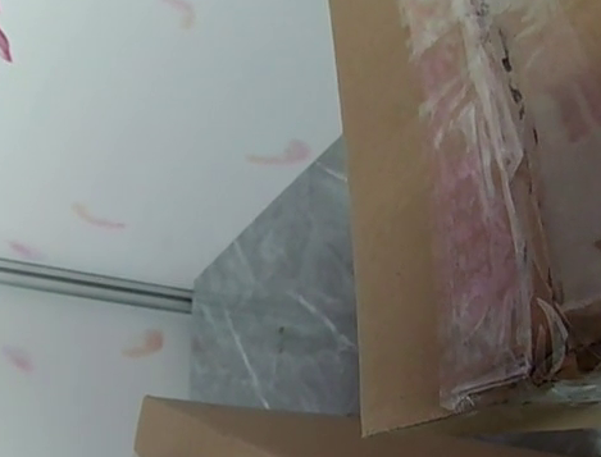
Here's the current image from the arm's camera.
Measured from the camera, the spot at (490,54) is 4.4 inches away.
Of the spot at (335,114) and the spot at (411,104), the lower depth value goes to the spot at (411,104).
The depth of the spot at (411,123) is 5.4 inches.
The depth of the spot at (90,242) is 27.5 inches.
